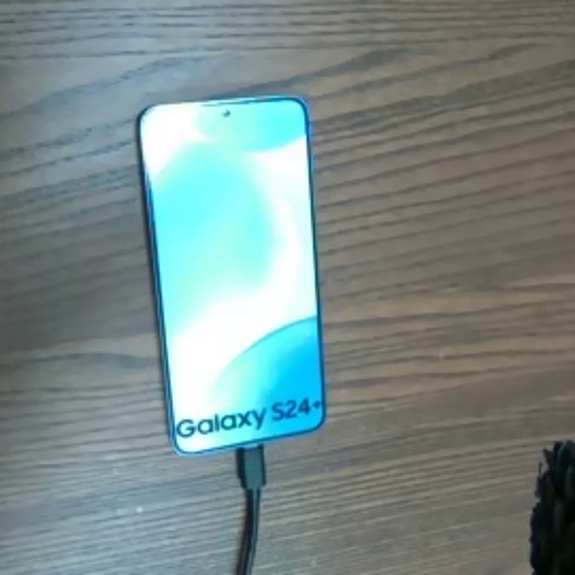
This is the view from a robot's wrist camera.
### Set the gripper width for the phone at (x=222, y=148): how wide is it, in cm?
Around 7.4cm

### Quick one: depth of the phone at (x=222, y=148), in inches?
Around 11.8in

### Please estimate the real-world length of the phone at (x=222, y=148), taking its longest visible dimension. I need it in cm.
Around 15.8cm

